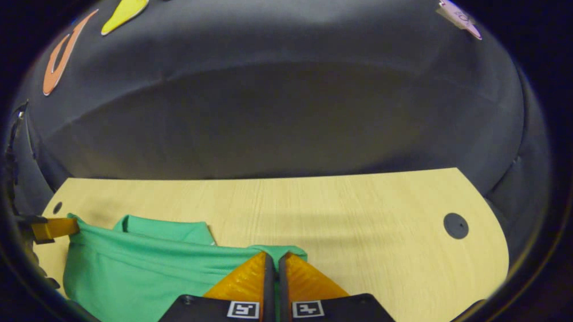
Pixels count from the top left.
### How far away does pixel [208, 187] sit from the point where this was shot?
Along the camera's viewing axis, pixel [208, 187] is 26.5 cm out.

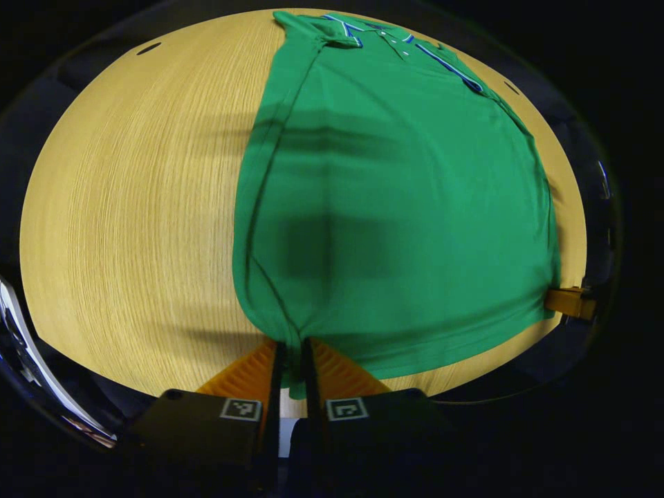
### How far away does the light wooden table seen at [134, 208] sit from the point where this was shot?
Along the camera's viewing axis, the light wooden table seen at [134, 208] is 11.4 cm out.

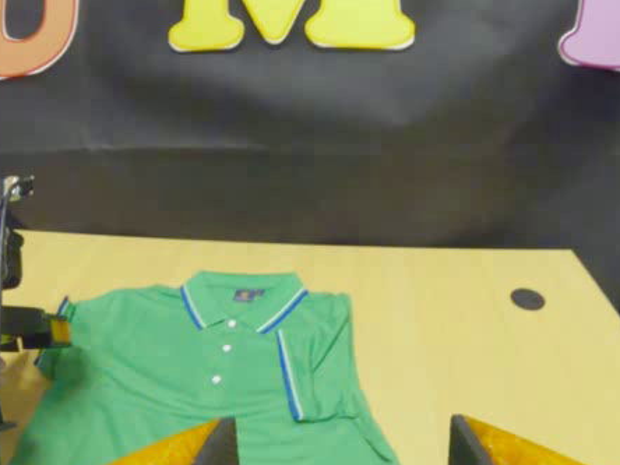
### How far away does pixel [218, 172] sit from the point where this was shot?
Along the camera's viewing axis, pixel [218, 172] is 68.8 cm out.

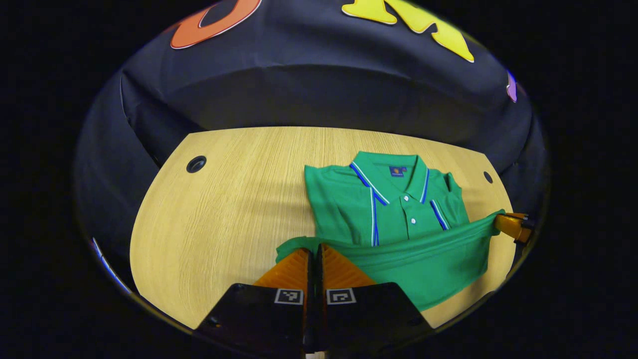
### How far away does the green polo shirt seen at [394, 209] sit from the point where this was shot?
Along the camera's viewing axis, the green polo shirt seen at [394, 209] is 24.7 cm out.

